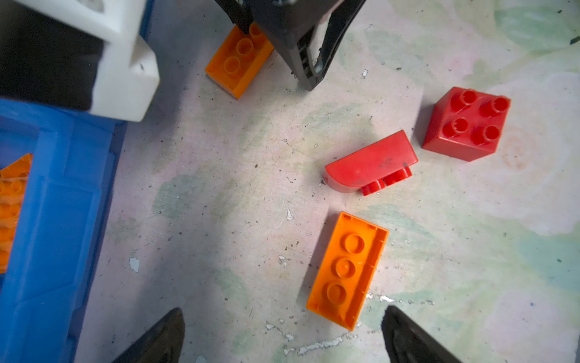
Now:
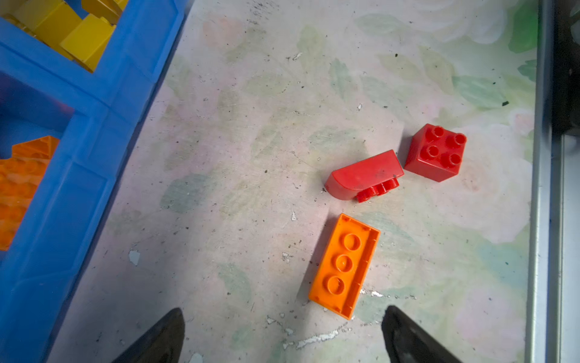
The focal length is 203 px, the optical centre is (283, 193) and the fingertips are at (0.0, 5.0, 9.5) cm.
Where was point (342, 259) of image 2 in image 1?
[344, 264]
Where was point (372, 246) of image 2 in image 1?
[379, 247]
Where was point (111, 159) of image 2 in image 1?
[92, 170]
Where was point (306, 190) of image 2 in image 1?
[302, 184]
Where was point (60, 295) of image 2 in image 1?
[68, 306]
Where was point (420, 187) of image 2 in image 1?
[444, 170]
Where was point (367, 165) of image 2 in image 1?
[370, 153]
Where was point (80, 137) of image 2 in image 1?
[49, 154]
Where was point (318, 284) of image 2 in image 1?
[318, 291]
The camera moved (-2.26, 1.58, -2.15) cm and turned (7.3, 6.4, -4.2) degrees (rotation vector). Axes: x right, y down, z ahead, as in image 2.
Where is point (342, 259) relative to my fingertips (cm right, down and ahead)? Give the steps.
Same point in image 1: (344, 264)
Lens distortion: small
Corrected for the turn = (344, 264) rotated by (-7.3, -6.4, 4.2) degrees = (316, 296)
Shift in y = 296 − 259 = 37 px
Pixels from centre = 296 − 193 = 103 px
Depth = (focal length × move down − pixels from centre × move ahead) / shift = (203 × 1.58 − 103 × (-2.15)) / 37 = (320.74 − (-221.45)) / 37 = 542.19 / 37 = 14.7 cm
Right of the camera ≈ 4.3 cm
Down from the camera ≈ 4.4 cm
From the fingertips = (right, down, depth) − fingertips = (4.3, 4.4, 14.7) − (0.0, 5.0, 9.5) = (4.3, -0.6, 5.2) cm
If I closed now, would that point be between the fingertips? no
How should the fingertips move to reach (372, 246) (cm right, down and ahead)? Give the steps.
Same point in image 1: (379, 247)
Lens distortion: small
Corrected for the turn = (379, 247) rotated by (-7.3, -6.4, 4.2) degrees = (351, 279)
Shift in y = 279 − 246 = 33 px
Pixels from centre = 279 − 193 = 86 px
Depth = (focal length × move down − pixels from centre × move ahead) / shift = (203 × 1.58 − 86 × (-2.15)) / 33 = (320.74 − (-184.9)) / 33 = 505.64 / 33 = 15.3 cm
Right of the camera ≈ 6.7 cm
Down from the camera ≈ 3.7 cm
From the fingertips = (right, down, depth) − fingertips = (6.7, 3.7, 15.3) − (0.0, 5.0, 9.5) = (6.7, -1.3, 5.8) cm
If I closed now, would that point be between the fingertips? no
